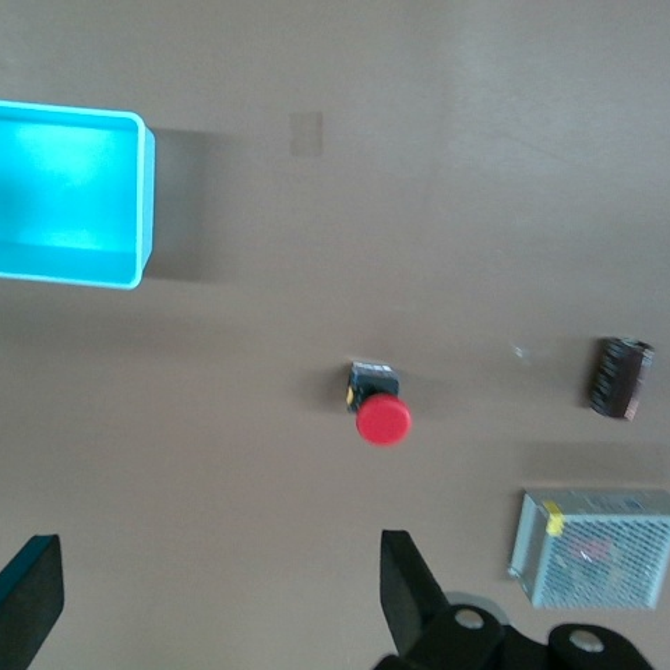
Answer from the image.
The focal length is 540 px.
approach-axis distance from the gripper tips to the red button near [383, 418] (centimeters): 21.5
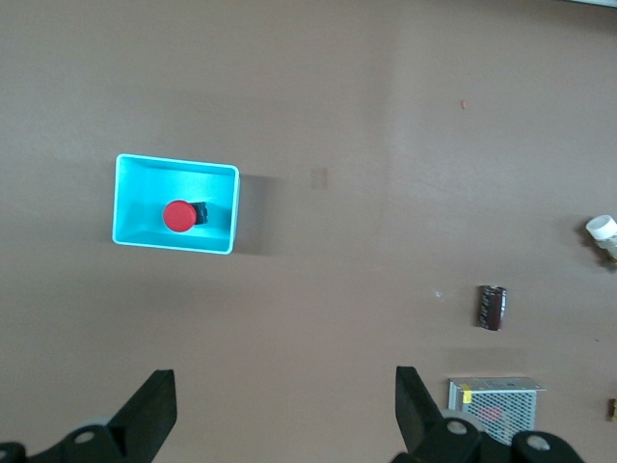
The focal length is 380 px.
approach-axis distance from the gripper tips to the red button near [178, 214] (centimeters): 28.6
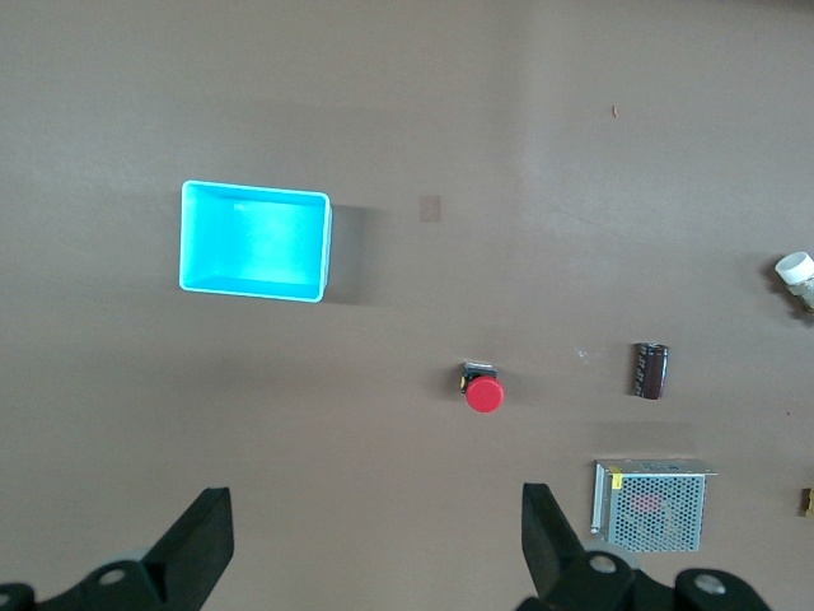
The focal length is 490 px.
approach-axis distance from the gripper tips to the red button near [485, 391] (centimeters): 34.2
